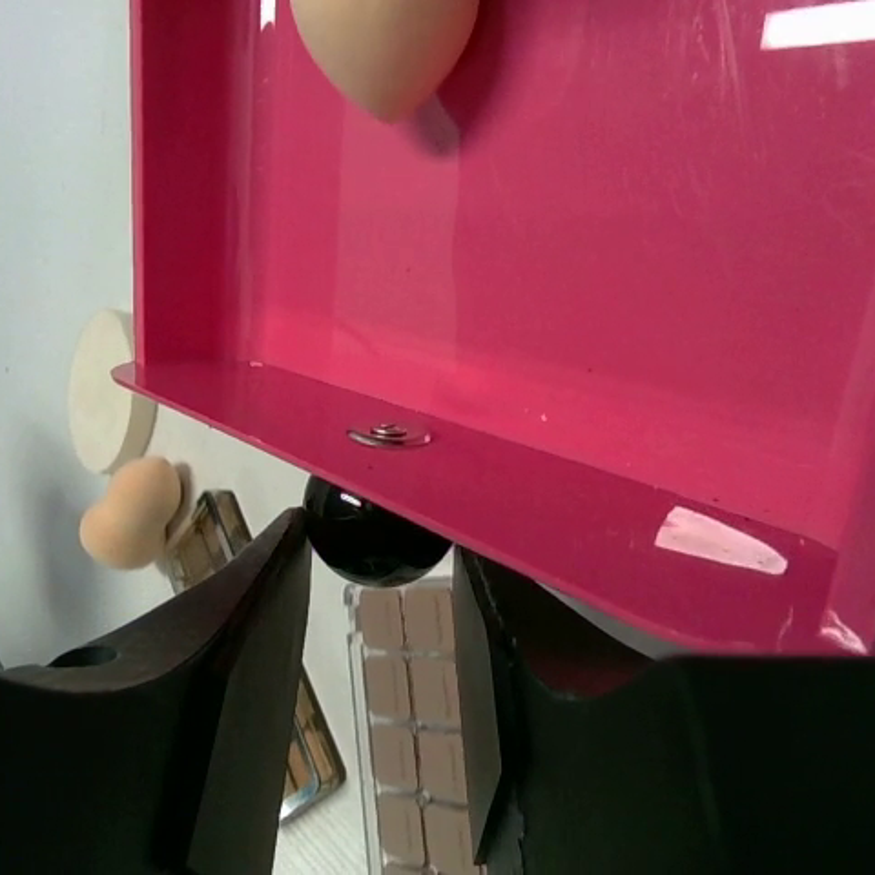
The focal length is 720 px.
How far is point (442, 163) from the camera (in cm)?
14.1
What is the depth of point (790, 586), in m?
0.091
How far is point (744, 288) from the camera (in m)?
0.102
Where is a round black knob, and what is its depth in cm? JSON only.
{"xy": [374, 547], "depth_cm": 13.0}
